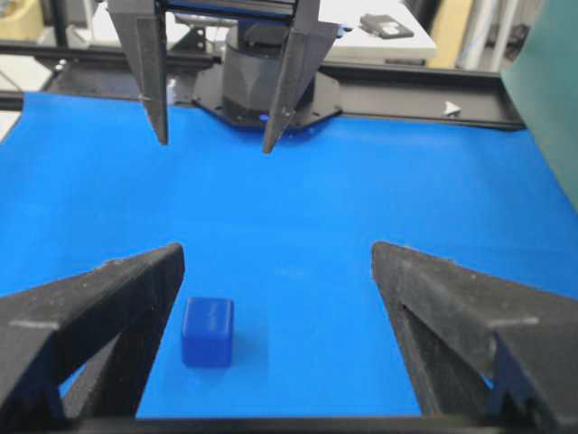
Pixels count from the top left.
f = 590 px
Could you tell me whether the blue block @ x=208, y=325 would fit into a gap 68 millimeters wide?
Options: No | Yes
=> Yes
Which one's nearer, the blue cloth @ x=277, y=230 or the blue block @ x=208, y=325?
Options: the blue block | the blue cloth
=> the blue block
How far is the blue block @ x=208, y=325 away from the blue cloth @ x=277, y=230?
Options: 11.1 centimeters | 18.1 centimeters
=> 18.1 centimeters
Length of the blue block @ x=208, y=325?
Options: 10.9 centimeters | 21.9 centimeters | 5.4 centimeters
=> 5.4 centimeters
